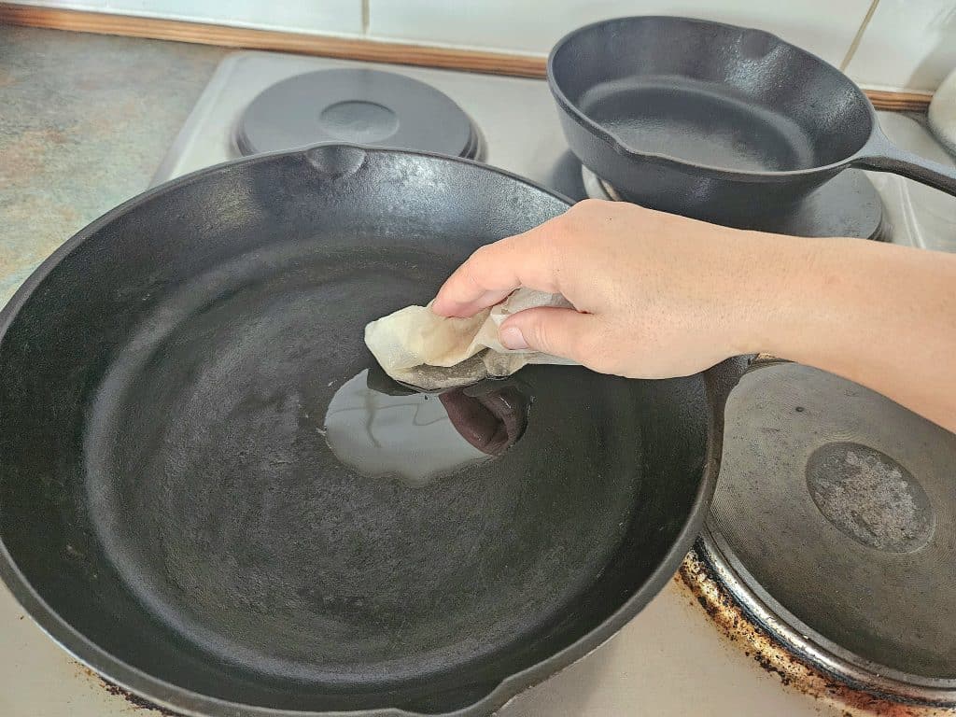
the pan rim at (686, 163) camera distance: 55.9 centimetres
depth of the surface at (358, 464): 53.6 centimetres
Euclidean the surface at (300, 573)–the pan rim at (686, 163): 33.2 centimetres
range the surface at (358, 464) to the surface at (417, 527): 5.5 centimetres
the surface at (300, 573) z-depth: 49.3 centimetres
